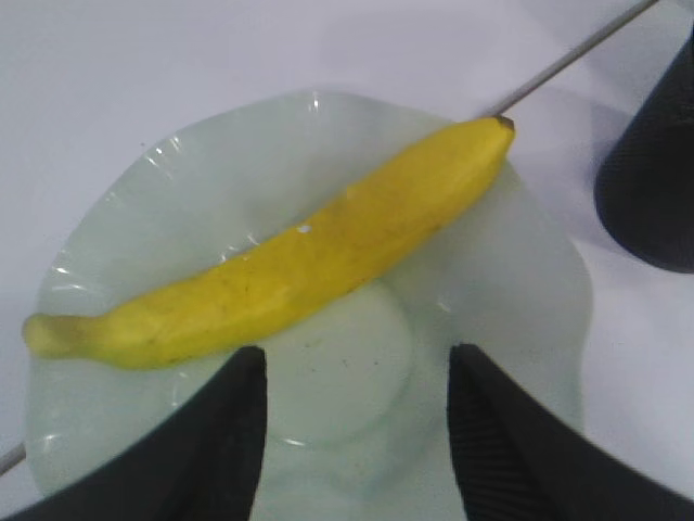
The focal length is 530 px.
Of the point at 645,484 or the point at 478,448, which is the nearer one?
the point at 645,484

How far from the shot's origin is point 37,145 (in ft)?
0.984

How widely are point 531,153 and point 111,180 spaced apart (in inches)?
8.78

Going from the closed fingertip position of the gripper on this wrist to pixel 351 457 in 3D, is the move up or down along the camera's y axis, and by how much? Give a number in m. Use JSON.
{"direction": "down", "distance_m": 0.059}

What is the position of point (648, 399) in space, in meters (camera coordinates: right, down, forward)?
(0.128, 0.067, 0.229)

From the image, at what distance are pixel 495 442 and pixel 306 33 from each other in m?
0.281

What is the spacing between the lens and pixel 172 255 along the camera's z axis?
25.4cm

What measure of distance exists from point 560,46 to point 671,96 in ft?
0.402

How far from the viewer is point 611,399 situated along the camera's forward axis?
230mm

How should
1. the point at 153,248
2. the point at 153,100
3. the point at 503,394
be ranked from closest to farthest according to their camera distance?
the point at 503,394 → the point at 153,248 → the point at 153,100

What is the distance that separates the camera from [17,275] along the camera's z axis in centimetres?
27.1

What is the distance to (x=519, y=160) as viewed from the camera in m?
0.278

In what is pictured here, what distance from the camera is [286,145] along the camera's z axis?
0.822 ft

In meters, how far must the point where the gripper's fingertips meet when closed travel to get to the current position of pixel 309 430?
0.122

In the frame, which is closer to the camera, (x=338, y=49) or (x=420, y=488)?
(x=420, y=488)

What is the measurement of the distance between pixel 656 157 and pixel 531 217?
0.215 ft

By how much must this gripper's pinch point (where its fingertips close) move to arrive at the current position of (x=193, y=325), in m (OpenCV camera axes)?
(-0.061, 0.000, 0.084)

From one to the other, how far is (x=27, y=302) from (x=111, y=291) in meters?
0.060

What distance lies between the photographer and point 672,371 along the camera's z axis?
0.764 feet

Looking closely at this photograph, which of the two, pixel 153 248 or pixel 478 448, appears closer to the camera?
pixel 478 448

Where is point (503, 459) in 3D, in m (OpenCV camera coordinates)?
(0.024, 0.034, 0.083)

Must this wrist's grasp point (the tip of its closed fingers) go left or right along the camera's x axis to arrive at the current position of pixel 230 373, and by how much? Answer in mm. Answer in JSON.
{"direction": "left", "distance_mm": 25}

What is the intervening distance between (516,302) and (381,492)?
0.338 ft

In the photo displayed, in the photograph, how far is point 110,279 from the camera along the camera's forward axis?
0.239m

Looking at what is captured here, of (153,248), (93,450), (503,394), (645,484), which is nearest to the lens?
(645,484)

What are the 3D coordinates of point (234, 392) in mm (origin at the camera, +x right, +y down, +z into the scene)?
(-20, 27, 95)

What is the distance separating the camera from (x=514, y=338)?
0.243 metres
